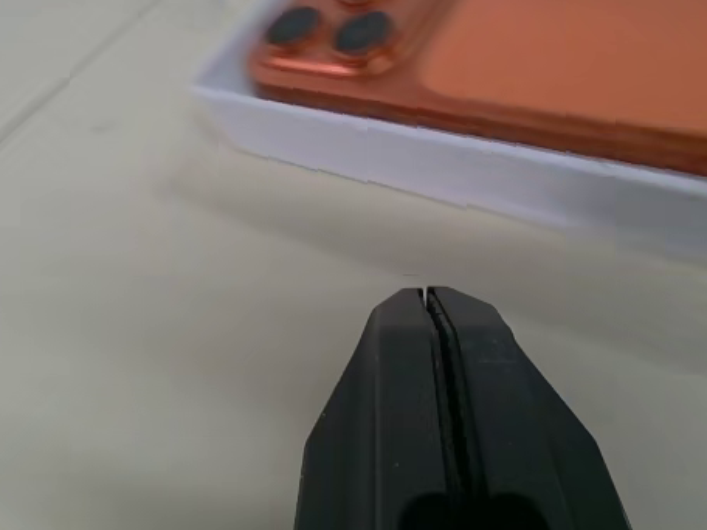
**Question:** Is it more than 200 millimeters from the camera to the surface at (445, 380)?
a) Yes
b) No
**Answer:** b

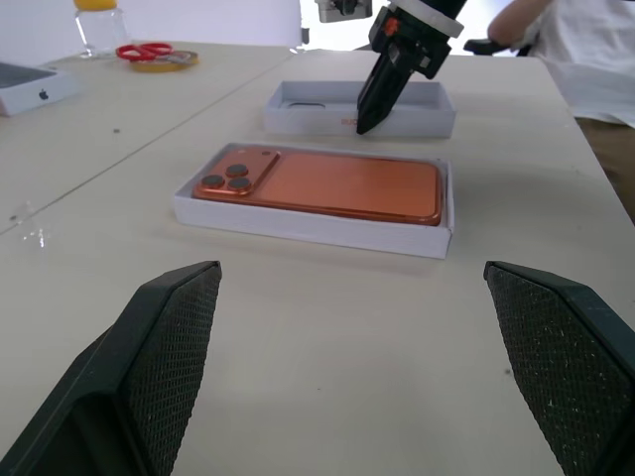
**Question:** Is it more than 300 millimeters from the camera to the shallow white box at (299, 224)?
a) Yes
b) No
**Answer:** b

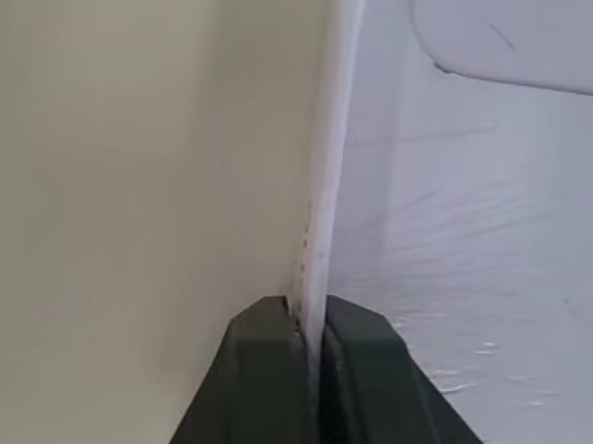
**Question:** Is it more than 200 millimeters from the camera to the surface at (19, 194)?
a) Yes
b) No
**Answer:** b

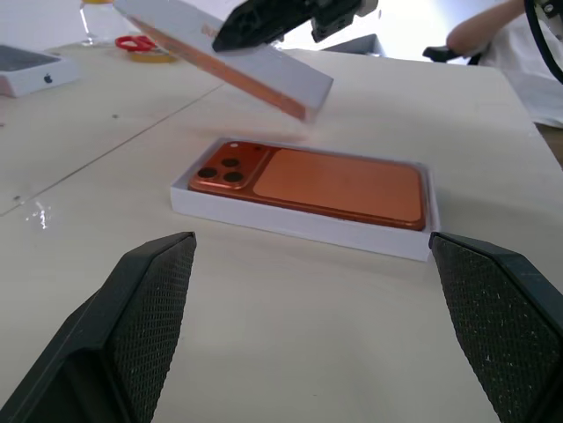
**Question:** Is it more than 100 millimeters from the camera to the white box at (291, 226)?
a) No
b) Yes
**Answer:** b

